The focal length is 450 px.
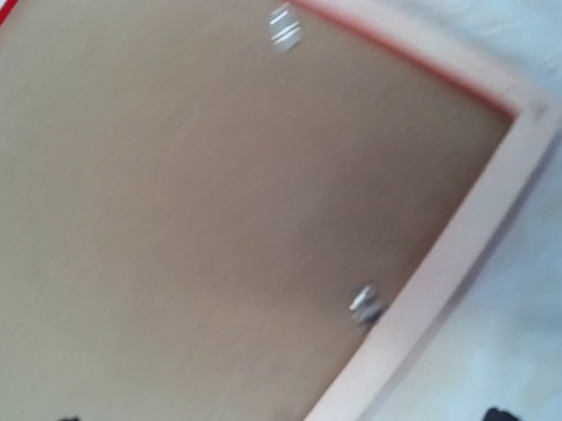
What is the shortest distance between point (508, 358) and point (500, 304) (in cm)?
2.1

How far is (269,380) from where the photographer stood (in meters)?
0.180

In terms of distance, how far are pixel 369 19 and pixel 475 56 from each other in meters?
0.052

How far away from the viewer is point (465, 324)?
166 mm

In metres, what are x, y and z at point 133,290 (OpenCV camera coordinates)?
(-0.068, 0.038, 0.205)

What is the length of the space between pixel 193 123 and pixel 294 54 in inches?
2.27

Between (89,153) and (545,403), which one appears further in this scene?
(89,153)

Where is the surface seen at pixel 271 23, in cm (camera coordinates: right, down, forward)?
(-0.2, -9.1, 20.7)

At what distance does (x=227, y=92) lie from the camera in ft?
0.683

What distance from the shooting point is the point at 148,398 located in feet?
0.635

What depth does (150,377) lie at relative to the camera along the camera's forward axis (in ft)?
0.640

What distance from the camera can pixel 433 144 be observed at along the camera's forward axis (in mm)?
180

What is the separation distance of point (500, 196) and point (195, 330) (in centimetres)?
14.2

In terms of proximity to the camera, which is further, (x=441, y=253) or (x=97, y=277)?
(x=97, y=277)

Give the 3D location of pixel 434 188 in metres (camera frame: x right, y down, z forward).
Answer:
(0.064, -0.009, 0.177)

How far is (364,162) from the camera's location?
7.34 inches

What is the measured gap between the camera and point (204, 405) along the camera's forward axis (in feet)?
0.610

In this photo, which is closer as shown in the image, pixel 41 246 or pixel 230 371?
pixel 230 371

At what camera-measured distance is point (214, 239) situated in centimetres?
19.8

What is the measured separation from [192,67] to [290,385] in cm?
15.6
